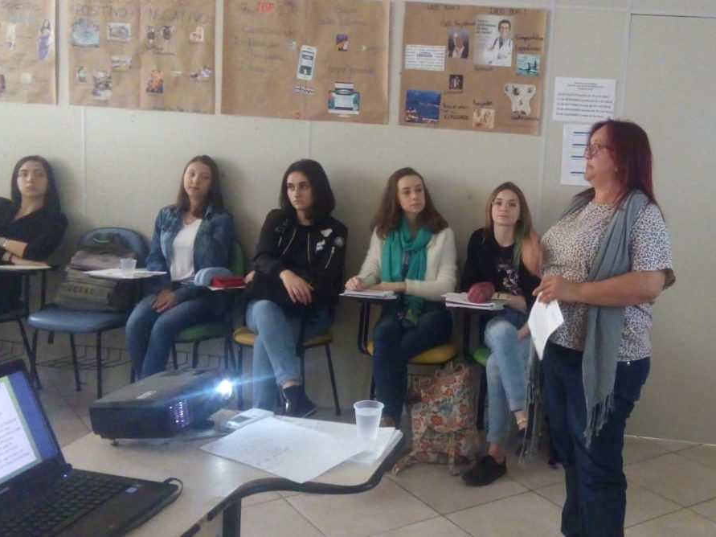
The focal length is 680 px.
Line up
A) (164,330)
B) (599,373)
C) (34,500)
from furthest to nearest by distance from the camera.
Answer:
(164,330) > (599,373) > (34,500)

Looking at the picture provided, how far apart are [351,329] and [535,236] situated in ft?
5.17

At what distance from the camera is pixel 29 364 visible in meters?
3.81

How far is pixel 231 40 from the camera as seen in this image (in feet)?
12.0

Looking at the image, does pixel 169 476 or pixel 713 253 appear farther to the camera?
pixel 713 253

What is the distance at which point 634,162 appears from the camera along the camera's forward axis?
6.31 feet

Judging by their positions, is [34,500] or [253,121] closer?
[34,500]

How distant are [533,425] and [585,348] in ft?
1.92

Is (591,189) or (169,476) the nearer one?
(169,476)

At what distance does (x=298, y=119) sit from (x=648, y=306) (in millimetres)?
2247

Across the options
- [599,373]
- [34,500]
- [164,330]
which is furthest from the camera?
[164,330]

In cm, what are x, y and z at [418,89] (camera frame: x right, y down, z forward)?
(31, -93, 356)

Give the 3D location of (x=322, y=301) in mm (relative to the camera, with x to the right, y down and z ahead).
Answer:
(-175, 165, 3390)

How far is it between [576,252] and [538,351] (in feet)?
1.05

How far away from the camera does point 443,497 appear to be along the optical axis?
274cm

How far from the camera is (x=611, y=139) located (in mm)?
1929

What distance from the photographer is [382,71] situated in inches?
141

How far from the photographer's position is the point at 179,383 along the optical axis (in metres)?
1.50

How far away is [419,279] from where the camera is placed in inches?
133

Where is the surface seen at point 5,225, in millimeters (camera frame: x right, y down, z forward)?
(-1936, -236, 3745)

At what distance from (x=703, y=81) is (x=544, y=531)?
2281 millimetres

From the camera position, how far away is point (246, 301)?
11.6 feet

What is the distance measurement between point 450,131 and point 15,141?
2442 millimetres
